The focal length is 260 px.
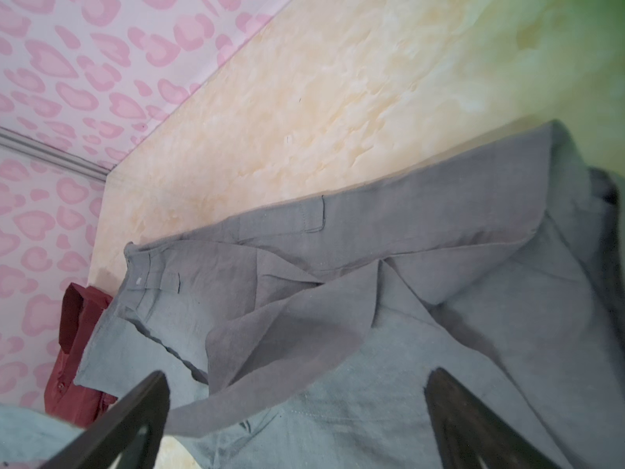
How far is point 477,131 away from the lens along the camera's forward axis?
0.205 metres

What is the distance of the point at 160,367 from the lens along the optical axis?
0.359 meters

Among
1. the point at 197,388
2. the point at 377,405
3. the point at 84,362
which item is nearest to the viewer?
the point at 377,405

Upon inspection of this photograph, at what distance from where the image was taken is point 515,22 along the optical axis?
0.681 ft

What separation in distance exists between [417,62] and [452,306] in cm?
20.1

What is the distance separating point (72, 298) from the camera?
1.719 feet

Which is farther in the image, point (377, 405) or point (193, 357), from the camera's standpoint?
point (193, 357)

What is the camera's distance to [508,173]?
156 mm

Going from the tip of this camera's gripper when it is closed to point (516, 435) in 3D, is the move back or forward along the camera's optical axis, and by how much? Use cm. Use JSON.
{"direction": "back", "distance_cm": 2.7}

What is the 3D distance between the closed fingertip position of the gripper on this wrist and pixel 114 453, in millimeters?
53

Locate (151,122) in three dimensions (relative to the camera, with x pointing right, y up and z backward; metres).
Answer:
(-0.387, 0.250, -0.601)

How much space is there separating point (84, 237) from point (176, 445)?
0.652 metres

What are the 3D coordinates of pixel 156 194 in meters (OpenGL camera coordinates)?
(-0.310, 0.073, -0.497)

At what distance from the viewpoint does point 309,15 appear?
347 mm

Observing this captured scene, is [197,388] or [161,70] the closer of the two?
[197,388]

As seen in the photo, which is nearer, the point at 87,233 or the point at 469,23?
the point at 469,23

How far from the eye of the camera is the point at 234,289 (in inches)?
11.76

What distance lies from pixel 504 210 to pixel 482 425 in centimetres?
12.2

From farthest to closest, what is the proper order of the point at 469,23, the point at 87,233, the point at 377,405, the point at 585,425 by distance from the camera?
the point at 87,233
the point at 469,23
the point at 377,405
the point at 585,425

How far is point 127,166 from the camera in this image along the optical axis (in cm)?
62.2

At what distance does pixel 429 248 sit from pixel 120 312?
491 mm

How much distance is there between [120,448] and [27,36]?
2.179ft

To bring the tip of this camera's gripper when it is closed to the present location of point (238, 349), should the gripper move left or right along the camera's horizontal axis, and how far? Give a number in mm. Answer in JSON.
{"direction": "left", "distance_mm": 67}

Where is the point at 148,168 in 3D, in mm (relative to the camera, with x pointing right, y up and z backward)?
(-356, 133, -543)

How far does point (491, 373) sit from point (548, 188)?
3.88 inches

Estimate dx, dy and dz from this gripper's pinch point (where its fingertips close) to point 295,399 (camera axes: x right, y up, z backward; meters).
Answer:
(-0.007, -0.077, -0.122)

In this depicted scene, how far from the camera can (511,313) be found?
154 mm
